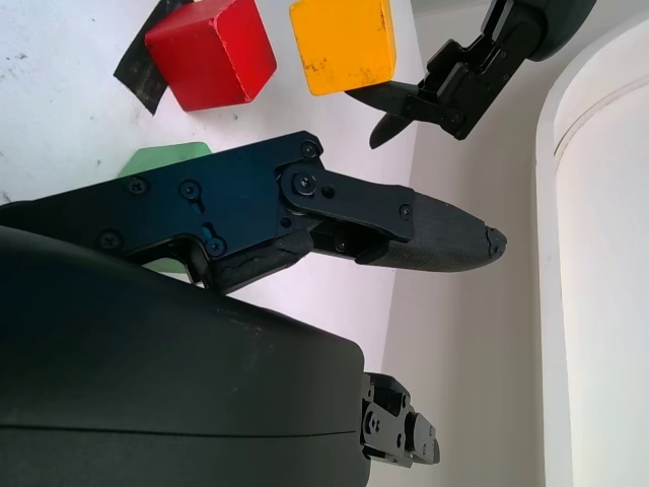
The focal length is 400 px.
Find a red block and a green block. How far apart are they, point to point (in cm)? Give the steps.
Red block: pixel (210, 50), depth ≈ 20.6 cm
Green block: pixel (152, 157), depth ≈ 20.6 cm
Difference across the image ≈ 6.4 cm
Depth difference = 20.6 − 20.6 = 0.0 cm
Total distance = √(difference across the image² + depth difference²) = √(6.4² + 0.0²) = 6.4 cm
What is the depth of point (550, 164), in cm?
93.1
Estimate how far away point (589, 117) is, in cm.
123.8
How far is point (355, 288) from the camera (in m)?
0.565
